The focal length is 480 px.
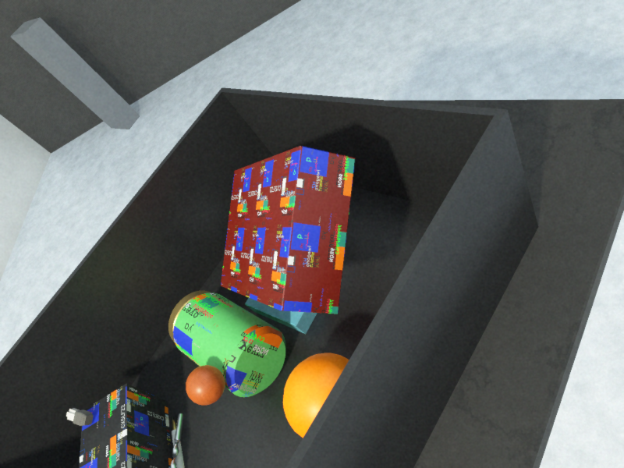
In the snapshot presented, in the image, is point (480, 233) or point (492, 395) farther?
point (492, 395)

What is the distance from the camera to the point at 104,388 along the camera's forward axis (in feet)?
2.070

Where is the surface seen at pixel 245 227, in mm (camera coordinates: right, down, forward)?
(-73, -7, 519)

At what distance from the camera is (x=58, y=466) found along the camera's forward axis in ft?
2.014

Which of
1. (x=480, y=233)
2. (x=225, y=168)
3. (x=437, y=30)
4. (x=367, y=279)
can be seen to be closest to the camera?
(x=480, y=233)

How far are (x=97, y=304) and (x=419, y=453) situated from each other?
415mm

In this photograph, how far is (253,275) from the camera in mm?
475

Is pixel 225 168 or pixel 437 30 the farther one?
pixel 437 30

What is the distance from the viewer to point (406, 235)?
572mm

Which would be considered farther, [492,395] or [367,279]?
[367,279]

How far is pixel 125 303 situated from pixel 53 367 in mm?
109

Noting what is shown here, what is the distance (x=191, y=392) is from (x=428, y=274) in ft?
0.883

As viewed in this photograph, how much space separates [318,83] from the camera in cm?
244.0

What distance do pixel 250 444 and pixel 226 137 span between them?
15.59 inches

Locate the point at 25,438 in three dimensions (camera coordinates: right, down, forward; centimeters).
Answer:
(-34.5, 24.6, 57.4)

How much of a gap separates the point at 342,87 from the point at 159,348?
1897 millimetres

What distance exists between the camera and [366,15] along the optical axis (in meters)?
2.580

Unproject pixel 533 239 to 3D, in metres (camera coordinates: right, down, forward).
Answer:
(0.229, 0.005, 0.494)

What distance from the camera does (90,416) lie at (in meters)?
0.547

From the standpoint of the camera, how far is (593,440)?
1.071m

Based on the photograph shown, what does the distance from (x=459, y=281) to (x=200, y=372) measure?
26.8cm

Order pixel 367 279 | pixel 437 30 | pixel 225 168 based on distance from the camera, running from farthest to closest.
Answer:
1. pixel 437 30
2. pixel 225 168
3. pixel 367 279

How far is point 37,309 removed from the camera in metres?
2.561
